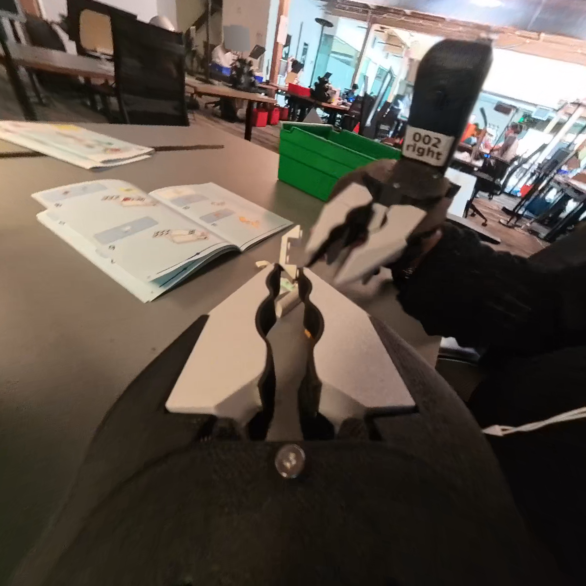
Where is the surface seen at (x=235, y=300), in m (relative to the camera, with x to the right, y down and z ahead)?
(-0.024, 0.003, 0.104)

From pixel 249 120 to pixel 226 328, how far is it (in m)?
3.95

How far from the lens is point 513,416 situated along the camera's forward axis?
196 millimetres

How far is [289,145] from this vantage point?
0.47 meters

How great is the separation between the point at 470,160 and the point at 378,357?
4.38 metres

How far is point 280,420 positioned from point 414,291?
8.41 inches

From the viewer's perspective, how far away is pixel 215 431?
0.06m

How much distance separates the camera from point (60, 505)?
0.373 ft

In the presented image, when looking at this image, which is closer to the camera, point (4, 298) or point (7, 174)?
point (4, 298)

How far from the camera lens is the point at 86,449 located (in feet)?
0.43

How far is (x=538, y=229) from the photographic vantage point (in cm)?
397.3

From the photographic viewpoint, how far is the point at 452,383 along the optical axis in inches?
15.07

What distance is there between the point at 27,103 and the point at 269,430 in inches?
103.01

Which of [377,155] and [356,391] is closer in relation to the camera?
[356,391]

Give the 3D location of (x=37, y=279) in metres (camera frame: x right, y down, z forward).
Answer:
(-0.209, -0.011, 0.201)

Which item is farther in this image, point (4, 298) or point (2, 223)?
point (2, 223)

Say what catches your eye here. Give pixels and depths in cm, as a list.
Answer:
- green bin (317,165): 45.7 cm
- white lego assembly (285,251): 13.9 cm
- grey table (79,317): 18.5 cm
- open instruction booklet (158,228): 25.2 cm

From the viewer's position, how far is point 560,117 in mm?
4367
